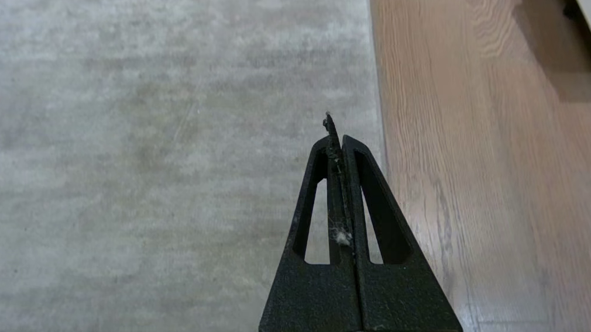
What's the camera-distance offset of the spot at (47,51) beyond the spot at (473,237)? Around 10.6 inches.
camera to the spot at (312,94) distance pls Around 35.6 inches.
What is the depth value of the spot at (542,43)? Around 37.4 inches.
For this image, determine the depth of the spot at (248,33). Around 39.5 inches.
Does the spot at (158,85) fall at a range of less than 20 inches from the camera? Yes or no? No.
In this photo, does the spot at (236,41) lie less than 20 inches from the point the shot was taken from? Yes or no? No.
